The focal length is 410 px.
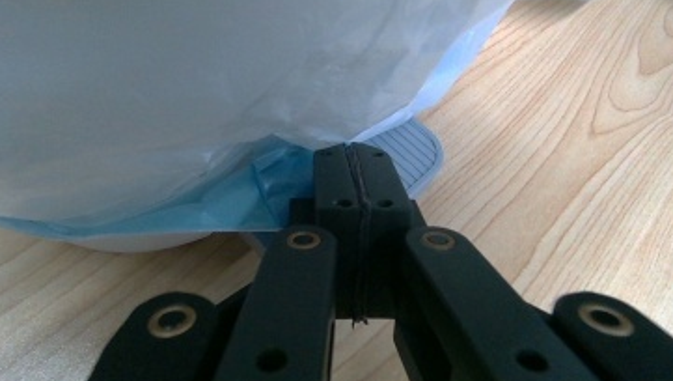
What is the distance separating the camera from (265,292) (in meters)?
0.062

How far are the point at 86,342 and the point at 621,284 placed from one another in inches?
7.16

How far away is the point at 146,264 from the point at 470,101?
15.4 centimetres

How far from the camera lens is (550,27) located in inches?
9.36

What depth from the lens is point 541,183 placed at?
0.173m

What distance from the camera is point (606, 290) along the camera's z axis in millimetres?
152

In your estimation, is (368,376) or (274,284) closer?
(274,284)

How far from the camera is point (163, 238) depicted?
0.120 m

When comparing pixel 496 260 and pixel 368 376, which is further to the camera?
pixel 496 260

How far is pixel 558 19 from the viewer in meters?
0.243

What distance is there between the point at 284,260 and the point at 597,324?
1.89 inches

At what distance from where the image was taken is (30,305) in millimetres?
113

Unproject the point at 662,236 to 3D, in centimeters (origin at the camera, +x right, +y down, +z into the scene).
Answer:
(13.4, 1.9, 17.0)

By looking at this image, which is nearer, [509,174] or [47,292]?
[47,292]

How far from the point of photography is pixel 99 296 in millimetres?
118

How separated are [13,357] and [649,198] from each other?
0.239m

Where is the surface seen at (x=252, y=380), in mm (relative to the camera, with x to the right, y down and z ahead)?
(-10, 22, 47)
